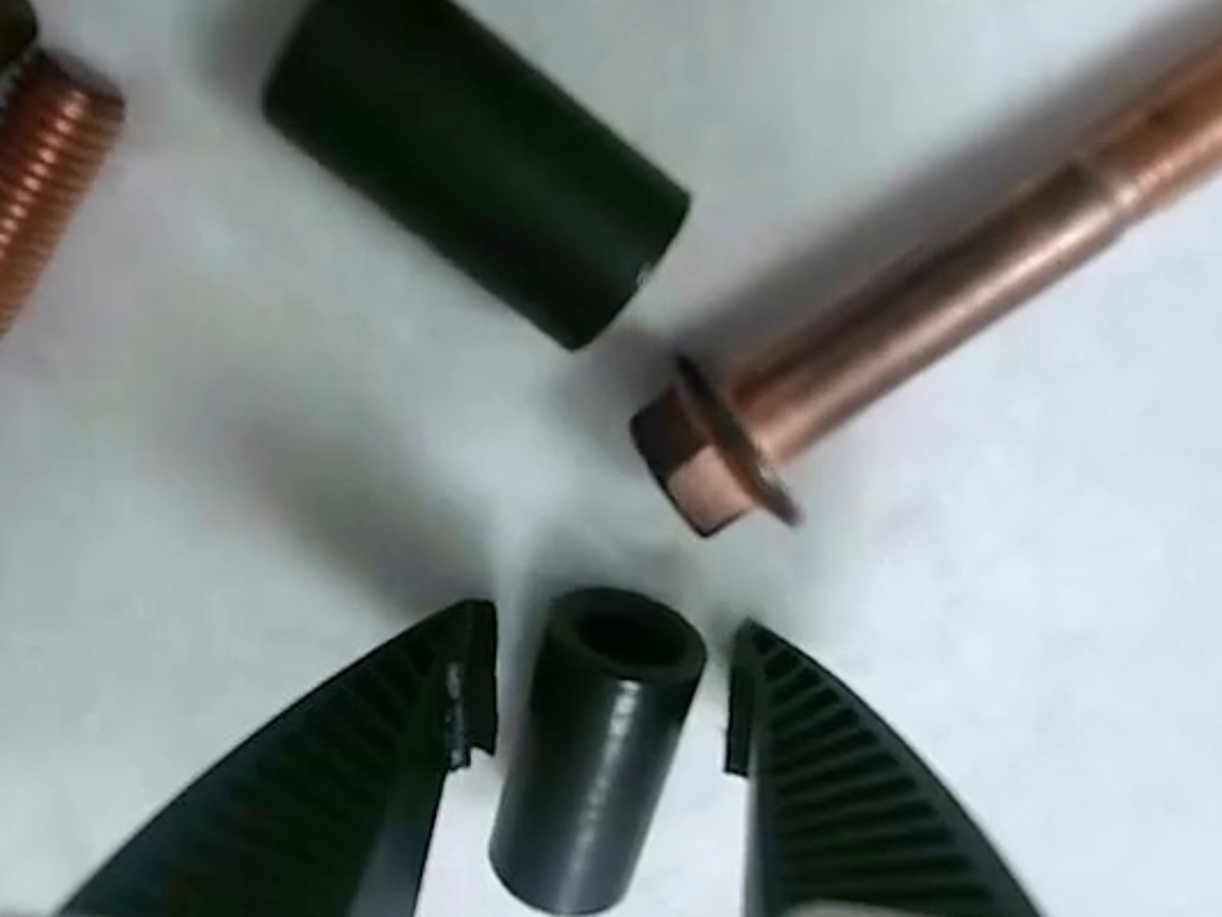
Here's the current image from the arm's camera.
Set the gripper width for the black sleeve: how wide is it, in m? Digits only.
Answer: 0.018
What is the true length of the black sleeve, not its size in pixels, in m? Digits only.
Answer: 0.041
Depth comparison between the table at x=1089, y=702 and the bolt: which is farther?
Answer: table
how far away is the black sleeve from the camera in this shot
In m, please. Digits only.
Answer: 0.118
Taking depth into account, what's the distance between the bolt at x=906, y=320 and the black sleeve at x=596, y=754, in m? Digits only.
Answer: 0.058
